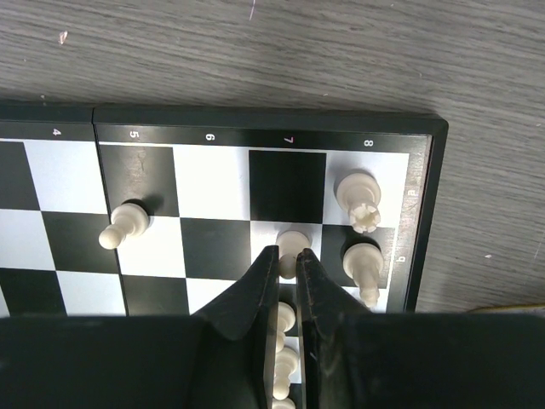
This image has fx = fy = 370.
For my depth test, please say which of the rook at (359, 198) and point (174, 195) is the farther object.
point (174, 195)
From the camera, how far is the lone white pawn at (124, 226)? Answer in meters. Leave out the unit.
0.155
Say which is more distant from the camera: point (270, 46) or point (427, 253).
point (427, 253)
whether point (98, 309) is farther from the viewer than point (471, 182)
Write 1 for yes and 0 for no.
1
How far would I have to move to get from the rook at (359, 198) to point (270, 46) in a straight line? Answer in meters. Leave out the unit.
0.072
